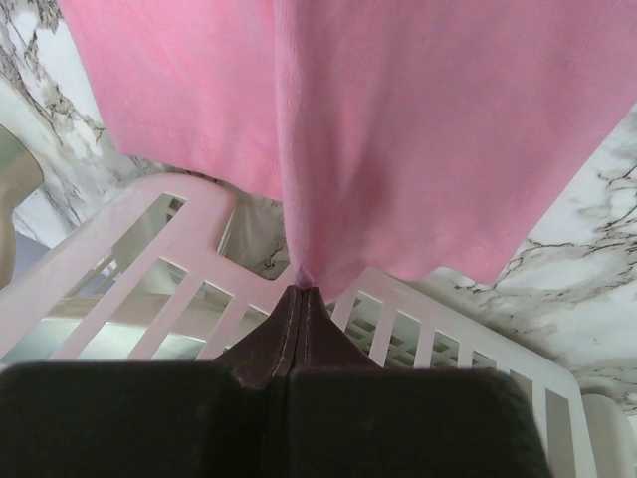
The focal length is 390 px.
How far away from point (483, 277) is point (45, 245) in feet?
1.476

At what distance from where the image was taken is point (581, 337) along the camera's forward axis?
0.207 metres

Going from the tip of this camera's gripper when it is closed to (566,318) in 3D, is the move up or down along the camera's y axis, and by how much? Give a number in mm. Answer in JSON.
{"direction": "down", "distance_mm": 20}

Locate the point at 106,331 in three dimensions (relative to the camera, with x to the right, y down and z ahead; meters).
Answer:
(-0.092, 0.037, 0.166)

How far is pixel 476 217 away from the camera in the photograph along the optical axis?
0.163m

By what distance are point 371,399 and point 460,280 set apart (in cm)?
19.1

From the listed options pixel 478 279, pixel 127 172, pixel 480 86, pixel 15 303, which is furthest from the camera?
pixel 127 172

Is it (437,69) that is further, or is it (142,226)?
(142,226)

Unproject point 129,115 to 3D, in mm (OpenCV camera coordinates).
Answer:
(-95, -64, 193)

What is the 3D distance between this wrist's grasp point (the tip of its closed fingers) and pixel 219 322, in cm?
4.1

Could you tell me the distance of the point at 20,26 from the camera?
0.630 feet

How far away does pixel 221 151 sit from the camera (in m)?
0.192

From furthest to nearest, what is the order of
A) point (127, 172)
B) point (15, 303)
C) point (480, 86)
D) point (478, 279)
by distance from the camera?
point (127, 172)
point (478, 279)
point (15, 303)
point (480, 86)

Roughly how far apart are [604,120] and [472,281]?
104mm

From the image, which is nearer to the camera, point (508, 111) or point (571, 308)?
point (508, 111)

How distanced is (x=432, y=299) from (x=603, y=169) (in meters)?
0.115

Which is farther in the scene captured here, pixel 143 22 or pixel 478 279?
pixel 478 279

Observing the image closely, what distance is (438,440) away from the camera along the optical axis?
0.030 m

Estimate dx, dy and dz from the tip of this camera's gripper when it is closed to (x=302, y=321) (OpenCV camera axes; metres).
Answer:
(0.001, 0.002, -0.044)

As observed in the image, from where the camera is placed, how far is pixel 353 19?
122 mm

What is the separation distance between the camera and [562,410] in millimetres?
199

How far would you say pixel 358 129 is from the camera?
147 mm

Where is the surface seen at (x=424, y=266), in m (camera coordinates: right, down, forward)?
(0.050, 0.011, 0.189)

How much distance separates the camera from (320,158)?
0.484 ft

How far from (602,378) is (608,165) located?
0.156 meters

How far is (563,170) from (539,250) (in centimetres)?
4.9

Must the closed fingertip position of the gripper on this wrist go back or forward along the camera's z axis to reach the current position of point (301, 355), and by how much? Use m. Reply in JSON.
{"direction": "back", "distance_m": 0.067}
